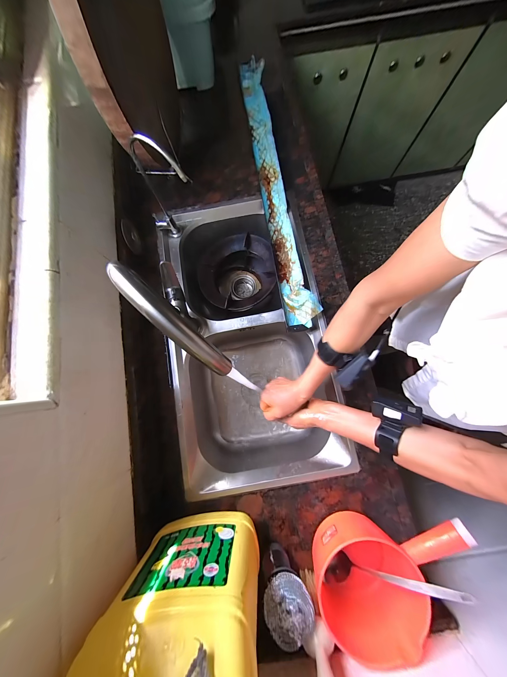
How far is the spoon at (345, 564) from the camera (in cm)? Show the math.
Edges: (325, 572), (470, 595)
Real span across the view ≈ 26.1 cm
Span in the image = sqrt((470 - 325)^2 + (595 - 572)^2) = 147 px
Focal length ≈ 220 px
Distance = focal length * real span / span in the image = 220 * 26.1 / 147 = 39.1 cm
